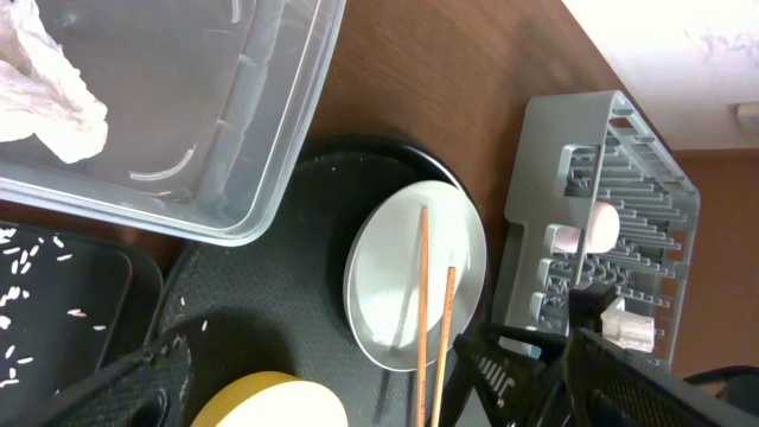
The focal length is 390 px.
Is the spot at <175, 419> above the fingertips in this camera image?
No.
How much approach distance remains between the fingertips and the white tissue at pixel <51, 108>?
3.8 in from the fingertips.
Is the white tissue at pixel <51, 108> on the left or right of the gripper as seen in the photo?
My answer: left.
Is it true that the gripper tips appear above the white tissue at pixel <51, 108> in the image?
No.
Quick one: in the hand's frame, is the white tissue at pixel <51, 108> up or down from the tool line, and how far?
Estimate: 1.6 in up.
